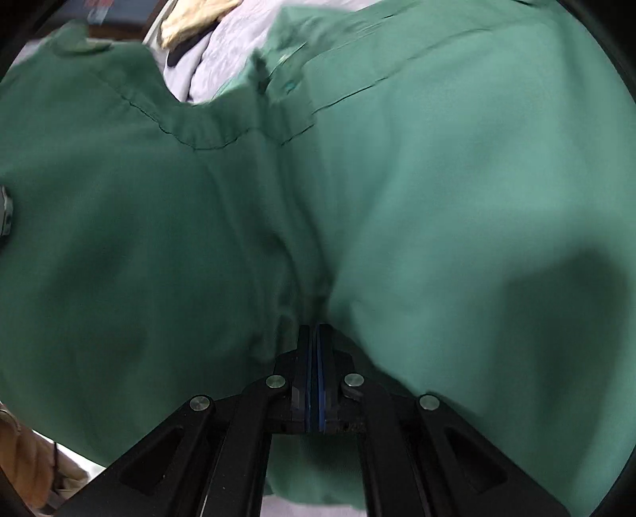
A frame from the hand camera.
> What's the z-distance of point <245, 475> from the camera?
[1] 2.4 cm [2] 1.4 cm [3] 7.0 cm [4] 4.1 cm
4
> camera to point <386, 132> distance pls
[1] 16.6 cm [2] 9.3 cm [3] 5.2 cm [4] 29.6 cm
2
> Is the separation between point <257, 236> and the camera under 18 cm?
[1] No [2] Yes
2
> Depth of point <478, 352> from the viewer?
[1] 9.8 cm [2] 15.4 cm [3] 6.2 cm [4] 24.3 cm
3
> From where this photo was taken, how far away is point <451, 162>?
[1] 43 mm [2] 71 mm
2
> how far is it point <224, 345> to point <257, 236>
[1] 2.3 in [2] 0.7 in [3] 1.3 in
1
